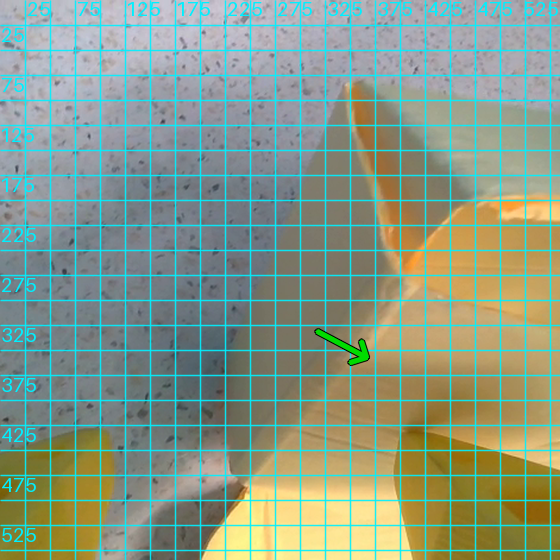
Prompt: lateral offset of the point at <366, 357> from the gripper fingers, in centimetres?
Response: Right: 1.8 cm

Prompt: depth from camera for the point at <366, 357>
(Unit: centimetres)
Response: 7.4 cm

